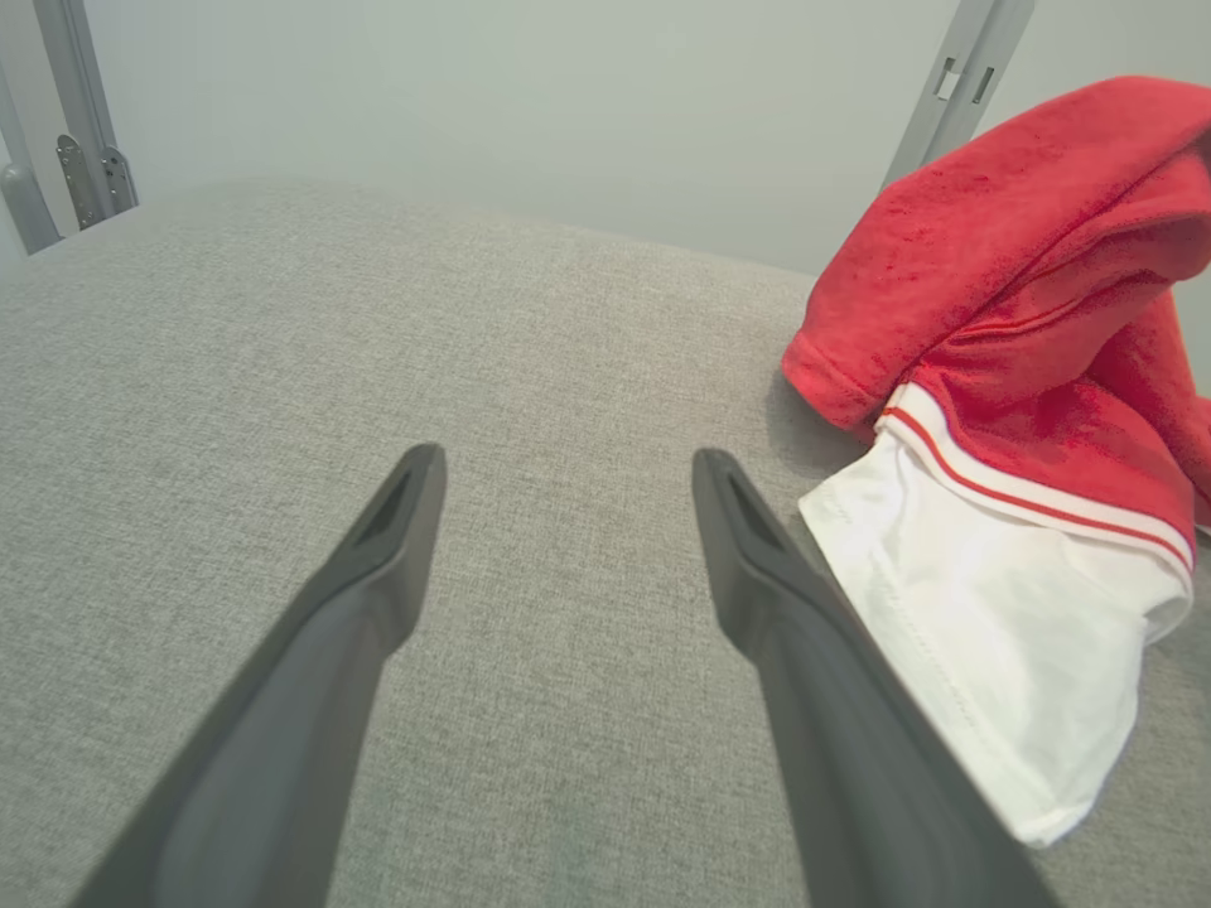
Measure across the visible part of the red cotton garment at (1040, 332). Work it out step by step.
Physical span ≈ 14.8 cm
Endpoints: (1010, 122), (1070, 531)
Span in the image = √((1070 - 1010)² + (531 - 122)²) = 413 px
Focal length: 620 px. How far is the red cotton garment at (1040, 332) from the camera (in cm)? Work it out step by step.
Distance = focal length · physical span / span in the image = 620 · 14.8 / 413 = 22.2 cm
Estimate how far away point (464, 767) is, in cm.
16.6
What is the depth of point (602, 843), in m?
0.16
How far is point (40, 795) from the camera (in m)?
0.15
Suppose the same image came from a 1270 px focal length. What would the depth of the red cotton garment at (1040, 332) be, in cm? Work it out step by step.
Distance = focal length · physical span / span in the image = 1270 · 14.8 / 413 = 45.5 cm
